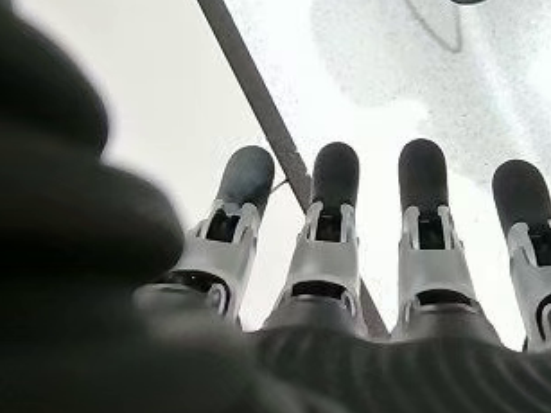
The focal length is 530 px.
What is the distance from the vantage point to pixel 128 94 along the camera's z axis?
0.433 m

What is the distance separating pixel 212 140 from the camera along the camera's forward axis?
501 mm

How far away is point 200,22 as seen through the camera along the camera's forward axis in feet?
1.804

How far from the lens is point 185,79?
500 millimetres

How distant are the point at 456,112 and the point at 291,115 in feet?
0.618

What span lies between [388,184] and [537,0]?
24.5cm

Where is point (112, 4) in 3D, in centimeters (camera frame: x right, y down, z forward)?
(-13.5, -16.9, 45.3)

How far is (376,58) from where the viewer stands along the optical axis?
574 mm

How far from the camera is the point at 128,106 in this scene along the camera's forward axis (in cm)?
42.9

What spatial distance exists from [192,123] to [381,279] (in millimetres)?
296

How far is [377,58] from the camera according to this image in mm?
573

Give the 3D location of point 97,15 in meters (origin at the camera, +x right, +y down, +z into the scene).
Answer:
(-0.141, -0.154, 0.436)

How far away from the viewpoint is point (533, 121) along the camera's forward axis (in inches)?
20.73

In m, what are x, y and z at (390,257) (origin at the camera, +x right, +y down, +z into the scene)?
(0.135, 0.059, 0.622)

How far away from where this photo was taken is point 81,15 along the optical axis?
16.59 inches
